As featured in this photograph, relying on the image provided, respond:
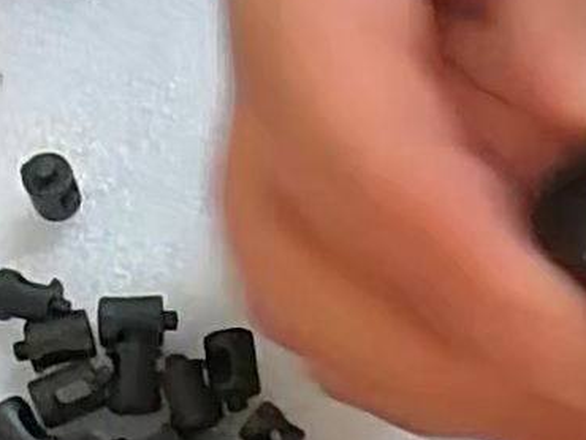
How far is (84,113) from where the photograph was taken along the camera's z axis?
220mm

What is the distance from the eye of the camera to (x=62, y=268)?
0.670 feet

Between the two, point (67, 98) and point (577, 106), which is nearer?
point (577, 106)

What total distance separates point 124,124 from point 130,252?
3.0 centimetres

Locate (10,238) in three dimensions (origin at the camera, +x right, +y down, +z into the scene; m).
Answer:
(-0.057, 0.004, 0.207)

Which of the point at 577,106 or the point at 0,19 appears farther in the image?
the point at 0,19

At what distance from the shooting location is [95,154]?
0.216 metres

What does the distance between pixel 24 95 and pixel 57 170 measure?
0.028 m

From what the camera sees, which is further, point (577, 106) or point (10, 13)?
point (10, 13)

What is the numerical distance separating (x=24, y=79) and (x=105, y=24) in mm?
22

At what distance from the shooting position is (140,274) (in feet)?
0.670

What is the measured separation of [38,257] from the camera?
0.205 m

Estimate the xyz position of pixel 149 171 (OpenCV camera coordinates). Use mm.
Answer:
(-30, -10, 216)

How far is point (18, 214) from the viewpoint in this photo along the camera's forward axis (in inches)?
8.21

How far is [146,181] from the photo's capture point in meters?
0.214

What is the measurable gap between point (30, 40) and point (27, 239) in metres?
0.047

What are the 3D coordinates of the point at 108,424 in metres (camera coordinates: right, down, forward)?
(-0.034, 0.038, 0.186)

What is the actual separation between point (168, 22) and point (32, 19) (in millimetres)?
30

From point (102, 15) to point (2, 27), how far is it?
22mm

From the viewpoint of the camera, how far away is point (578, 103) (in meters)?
0.092

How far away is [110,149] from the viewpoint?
217mm
